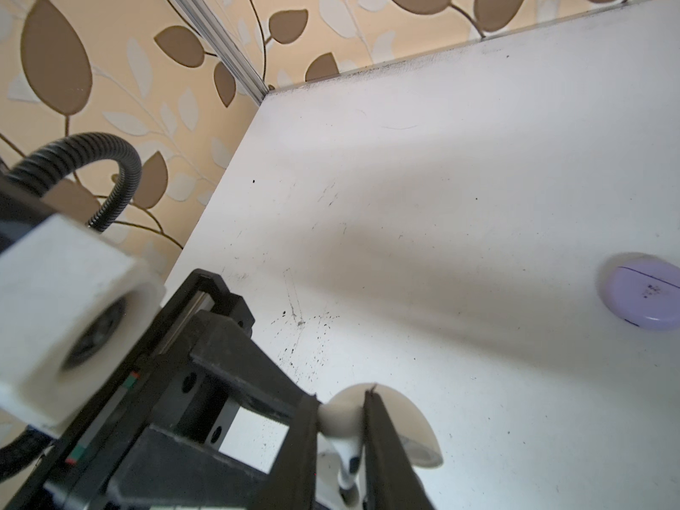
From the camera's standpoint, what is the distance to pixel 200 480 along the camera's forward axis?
0.099 m

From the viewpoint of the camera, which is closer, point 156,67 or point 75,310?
point 75,310

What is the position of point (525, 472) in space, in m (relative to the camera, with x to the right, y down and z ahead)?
(0.137, 0.150, 0.215)

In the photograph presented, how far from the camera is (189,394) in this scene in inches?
4.93

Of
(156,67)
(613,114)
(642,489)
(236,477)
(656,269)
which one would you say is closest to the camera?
(236,477)

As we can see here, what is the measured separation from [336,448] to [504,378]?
0.210m

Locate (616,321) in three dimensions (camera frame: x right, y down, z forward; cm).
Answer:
(21.6, 4.9, 22.3)

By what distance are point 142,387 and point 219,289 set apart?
0.051 meters

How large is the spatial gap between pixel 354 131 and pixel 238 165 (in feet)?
0.896

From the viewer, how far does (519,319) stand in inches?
10.02

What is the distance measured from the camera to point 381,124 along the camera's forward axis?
17.52 inches

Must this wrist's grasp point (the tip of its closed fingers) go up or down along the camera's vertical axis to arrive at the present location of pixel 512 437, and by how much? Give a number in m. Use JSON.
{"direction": "down", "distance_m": 0.085}

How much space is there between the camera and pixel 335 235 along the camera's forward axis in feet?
1.296

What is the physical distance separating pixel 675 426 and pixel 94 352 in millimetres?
315

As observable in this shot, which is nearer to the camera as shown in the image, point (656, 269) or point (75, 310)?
point (75, 310)

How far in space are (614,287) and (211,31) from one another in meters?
0.774

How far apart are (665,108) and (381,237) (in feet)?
0.961

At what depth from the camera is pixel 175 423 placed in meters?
0.121

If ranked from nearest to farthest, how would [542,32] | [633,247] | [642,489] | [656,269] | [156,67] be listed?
[642,489], [656,269], [633,247], [542,32], [156,67]

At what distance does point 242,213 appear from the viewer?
0.522 m

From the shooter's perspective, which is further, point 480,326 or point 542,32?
point 542,32

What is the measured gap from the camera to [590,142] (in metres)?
0.286

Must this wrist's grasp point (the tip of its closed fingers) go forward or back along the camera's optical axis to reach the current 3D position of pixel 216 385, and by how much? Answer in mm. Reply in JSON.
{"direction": "forward", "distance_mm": 50}

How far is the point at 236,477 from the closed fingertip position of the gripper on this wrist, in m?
0.043

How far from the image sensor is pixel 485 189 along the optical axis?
1.046ft

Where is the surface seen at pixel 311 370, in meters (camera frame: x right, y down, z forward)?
(-0.032, 0.123, 0.330)

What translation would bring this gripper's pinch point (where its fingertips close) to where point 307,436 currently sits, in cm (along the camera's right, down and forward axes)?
(-0.8, -0.5, -2.1)
